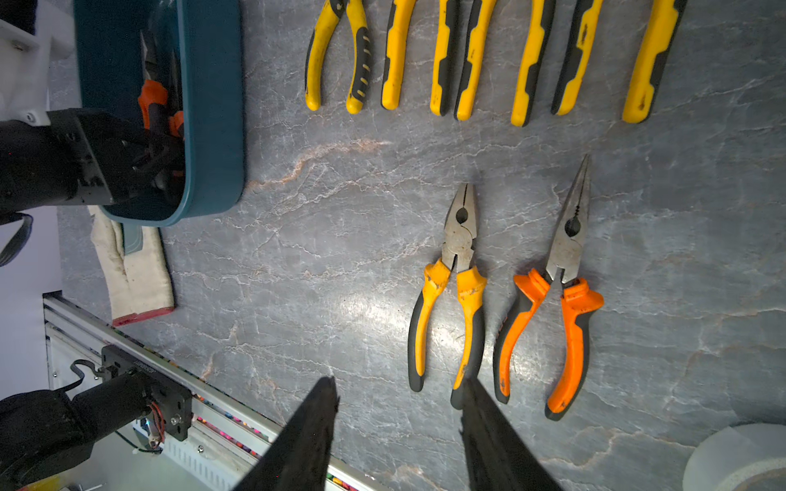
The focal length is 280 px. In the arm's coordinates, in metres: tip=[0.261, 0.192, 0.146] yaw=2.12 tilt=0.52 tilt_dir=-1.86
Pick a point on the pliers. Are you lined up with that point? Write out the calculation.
Pliers: at (457, 261)
Spot straight below the gripper: (457, 292)
Gap right in the picture ≈ 0.002 m
Gap up in the picture ≈ 0.026 m
Picture right, in the arm's axes = (cos(yaw), sin(yaw)) = (cos(2.12), sin(2.12)) = (-0.522, 0.853)
Picture up, in the arm's axes = (-sin(yaw), cos(yaw)) = (-0.853, -0.522)
Move = gap right × picture right + gap up × picture up = 0.002 × (-0.522, 0.853) + 0.026 × (-0.853, -0.522) = (-0.023, -0.012) m
New position = tip + move = (0.261, 0.192) + (-0.023, -0.012) = (0.238, 0.180) m
Distance to move = √((-0.023)² + (-0.012)²) = 0.026 m
Lined up (within 0.02 m)? 0.026 ≥ 0.02, so no
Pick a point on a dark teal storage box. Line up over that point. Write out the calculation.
Dark teal storage box: at (200, 24)
Spot straight below the gripper: (457, 292)
Gap right in the picture ≈ -0.210 m
Gap up in the picture ≈ 0.206 m
Picture right, in the arm's axes = (cos(yaw), sin(yaw)) = (cos(2.12), sin(2.12)) = (-0.522, 0.853)
Picture up, in the arm's axes = (-sin(yaw), cos(yaw)) = (-0.853, -0.522)
Move = gap right × picture right + gap up × picture up = -0.210 × (-0.522, 0.853) + 0.206 × (-0.853, -0.522) = (-0.066, -0.287) m
New position = tip + move = (0.261, 0.192) + (-0.066, -0.287) = (0.195, -0.095) m
Distance to move = √((-0.066)² + (-0.287)²) = 0.294 m
Lined up already (within 0.02 m)? 0.294 ≥ 0.02, so no
